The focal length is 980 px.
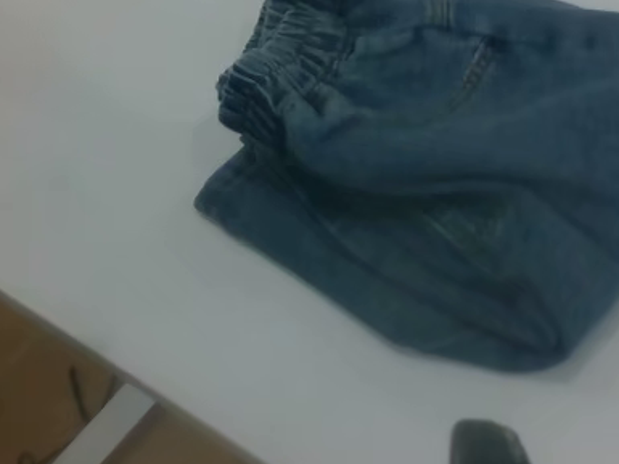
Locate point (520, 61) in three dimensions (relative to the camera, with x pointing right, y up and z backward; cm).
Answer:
(12.4, 10.1, -57.7)

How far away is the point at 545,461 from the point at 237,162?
24.6cm

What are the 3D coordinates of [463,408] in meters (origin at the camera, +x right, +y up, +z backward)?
(0.076, -0.088, -0.484)

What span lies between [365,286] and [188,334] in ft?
0.334

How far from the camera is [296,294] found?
539mm

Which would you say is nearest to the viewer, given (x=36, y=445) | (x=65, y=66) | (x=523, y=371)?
(x=523, y=371)

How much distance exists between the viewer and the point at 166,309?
0.549 meters

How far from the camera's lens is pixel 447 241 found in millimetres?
515

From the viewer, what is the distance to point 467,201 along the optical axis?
526mm

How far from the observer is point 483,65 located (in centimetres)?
57.9

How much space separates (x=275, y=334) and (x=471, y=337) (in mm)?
106

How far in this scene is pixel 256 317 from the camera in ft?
1.759

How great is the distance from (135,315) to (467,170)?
20.1cm

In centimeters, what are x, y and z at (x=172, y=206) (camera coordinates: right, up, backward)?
(-8.3, 1.6, -59.4)

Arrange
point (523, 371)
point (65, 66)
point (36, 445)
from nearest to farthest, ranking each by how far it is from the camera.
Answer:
point (523, 371)
point (65, 66)
point (36, 445)

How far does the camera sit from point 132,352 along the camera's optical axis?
53.6 centimetres

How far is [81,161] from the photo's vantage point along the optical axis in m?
0.630

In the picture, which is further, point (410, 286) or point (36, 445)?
point (36, 445)

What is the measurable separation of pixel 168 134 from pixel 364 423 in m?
0.244

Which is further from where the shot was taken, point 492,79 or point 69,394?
point 69,394

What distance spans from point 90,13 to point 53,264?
225 mm

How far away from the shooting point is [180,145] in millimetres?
623
